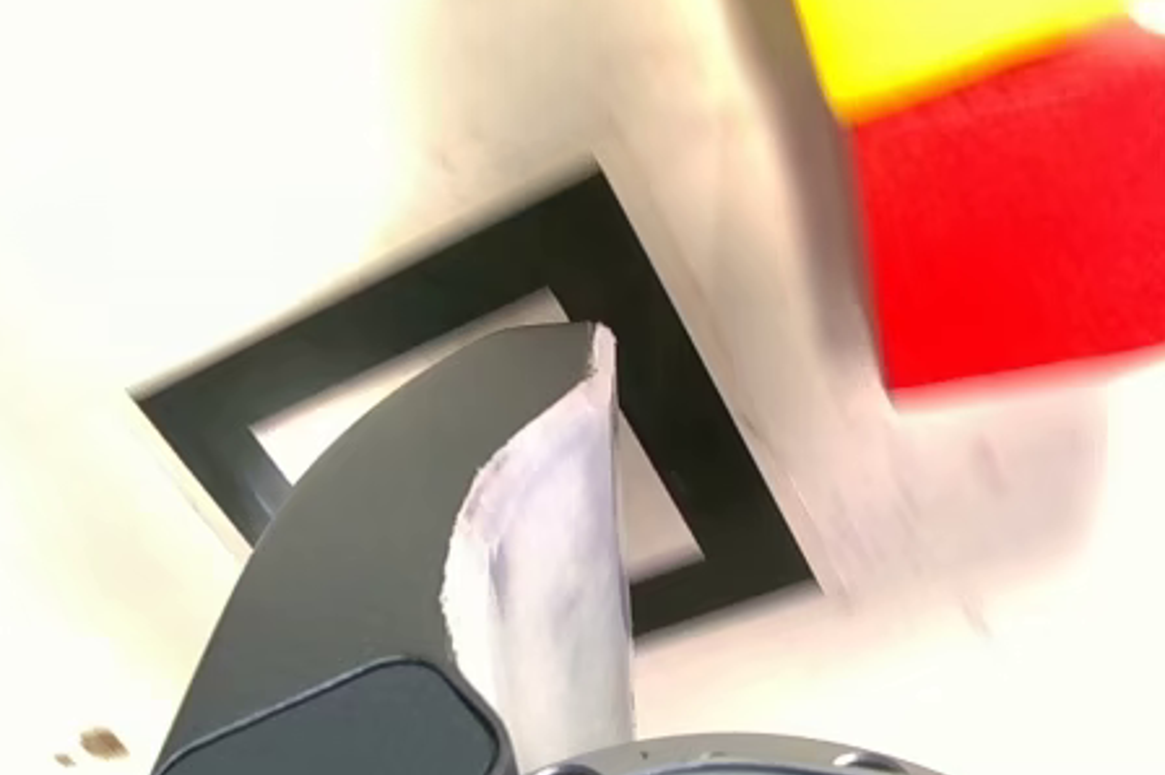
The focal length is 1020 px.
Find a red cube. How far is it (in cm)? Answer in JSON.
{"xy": [1028, 196], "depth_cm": 12.4}
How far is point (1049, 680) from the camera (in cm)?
21.3
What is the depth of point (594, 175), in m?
0.169
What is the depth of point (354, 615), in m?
0.079
